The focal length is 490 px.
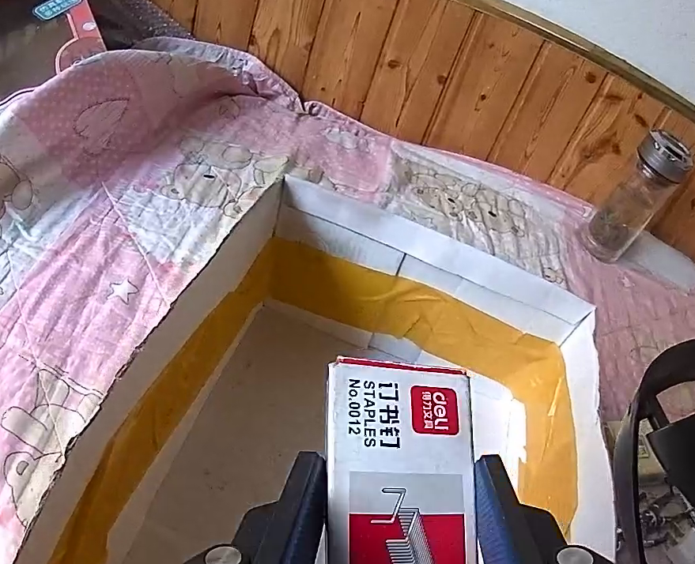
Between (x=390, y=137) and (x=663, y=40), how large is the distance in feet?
1.306

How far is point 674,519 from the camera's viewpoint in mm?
313

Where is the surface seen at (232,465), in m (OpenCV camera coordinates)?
(-0.075, 0.114, 0.286)

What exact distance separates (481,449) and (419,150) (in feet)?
1.414

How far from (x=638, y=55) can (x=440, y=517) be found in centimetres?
63.0

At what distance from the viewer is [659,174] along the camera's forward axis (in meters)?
0.480

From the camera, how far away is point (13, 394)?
0.276m

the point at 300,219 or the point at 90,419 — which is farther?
the point at 300,219

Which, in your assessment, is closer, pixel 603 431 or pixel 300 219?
pixel 603 431

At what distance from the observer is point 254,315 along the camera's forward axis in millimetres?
365

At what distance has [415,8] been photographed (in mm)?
539

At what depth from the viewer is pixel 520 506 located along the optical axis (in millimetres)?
89

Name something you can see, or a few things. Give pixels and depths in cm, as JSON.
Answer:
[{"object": "open box", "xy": [574, 351], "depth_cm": 29.4}, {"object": "staple box", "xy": [399, 438], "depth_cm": 11.3}]

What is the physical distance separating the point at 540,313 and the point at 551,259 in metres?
0.269

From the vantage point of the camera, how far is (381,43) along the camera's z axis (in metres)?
0.579

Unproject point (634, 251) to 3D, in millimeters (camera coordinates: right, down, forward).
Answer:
(410, -54, 611)

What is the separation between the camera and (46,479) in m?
0.245

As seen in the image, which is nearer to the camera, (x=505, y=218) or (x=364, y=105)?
(x=505, y=218)
